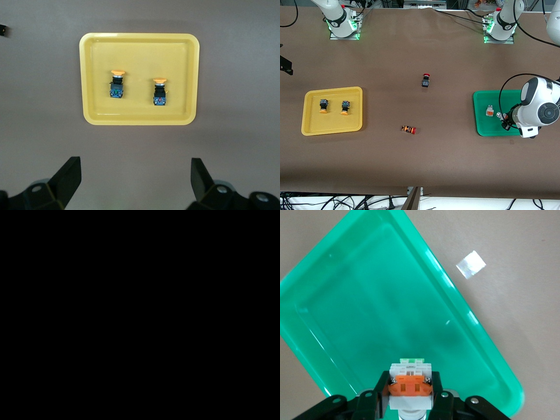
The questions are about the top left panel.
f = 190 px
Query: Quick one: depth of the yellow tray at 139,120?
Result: 56.6 cm
